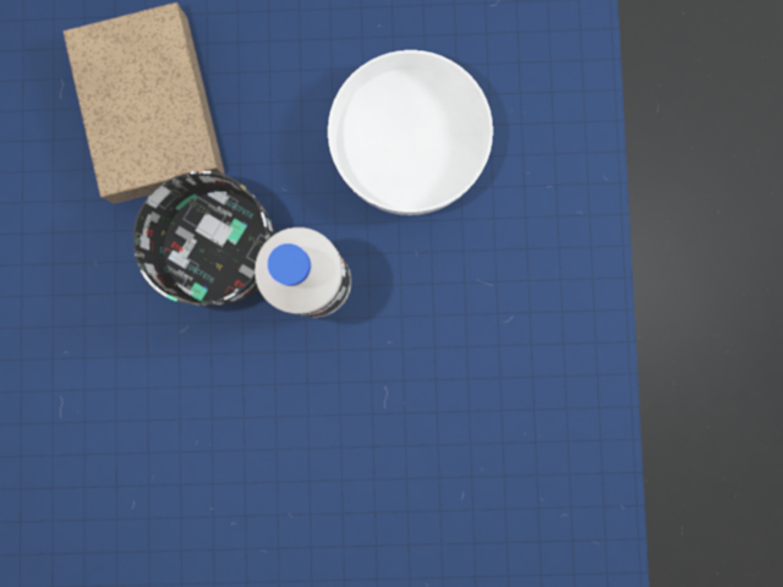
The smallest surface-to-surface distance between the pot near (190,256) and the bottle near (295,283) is 4 mm.
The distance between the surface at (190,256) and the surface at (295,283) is 196 mm.
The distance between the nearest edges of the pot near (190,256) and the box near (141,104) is 9 mm.
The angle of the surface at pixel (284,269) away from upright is 90°.
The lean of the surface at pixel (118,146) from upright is 90°.
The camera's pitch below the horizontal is 86°.
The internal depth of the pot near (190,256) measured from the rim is 62 mm.
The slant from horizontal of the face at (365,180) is 0°.
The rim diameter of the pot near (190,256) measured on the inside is 111 mm.
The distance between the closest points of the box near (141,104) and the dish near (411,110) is 105 mm.
